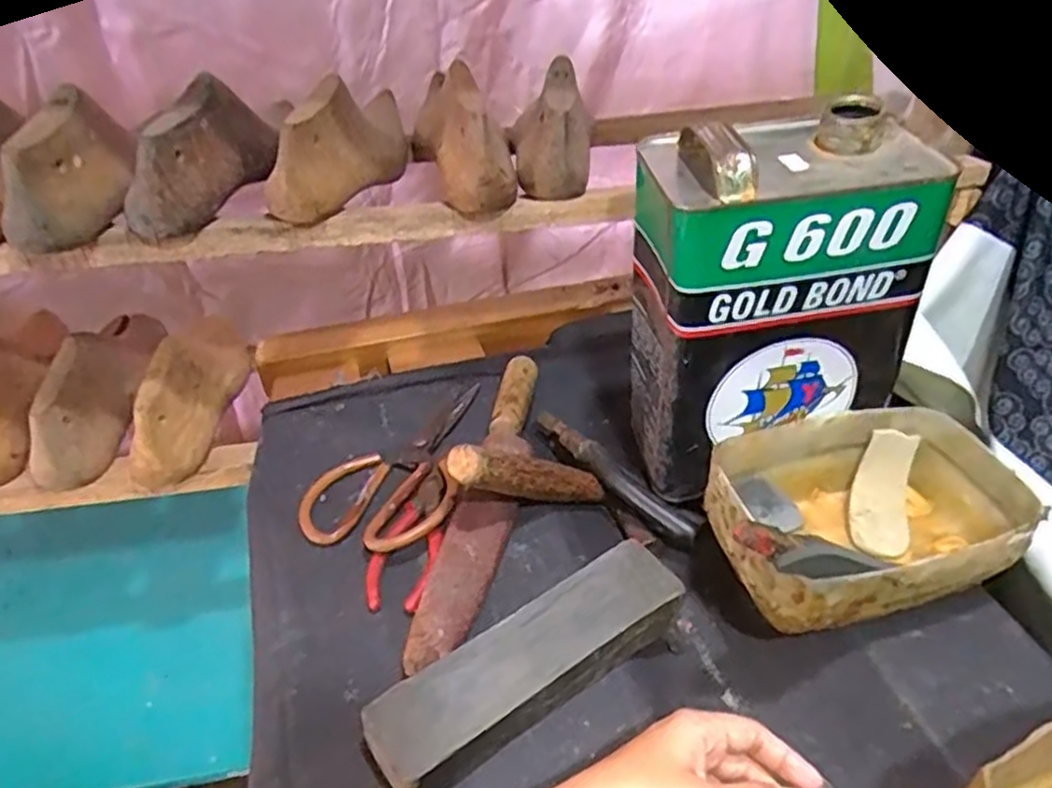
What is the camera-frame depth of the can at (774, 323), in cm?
50.3
